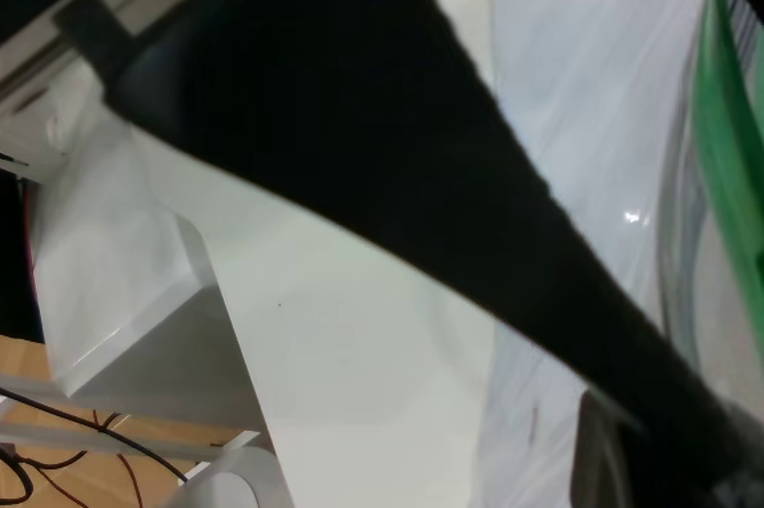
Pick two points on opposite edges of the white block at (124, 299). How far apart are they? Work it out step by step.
Physical size ≈ 42.9 cm
Edges: (72, 145), (165, 418)
Size in pixels = sqrt((165 - 72)^2 + (418 - 145)^2) = 288 px
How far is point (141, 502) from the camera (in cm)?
161.4
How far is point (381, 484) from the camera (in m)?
0.356
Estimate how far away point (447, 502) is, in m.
0.335
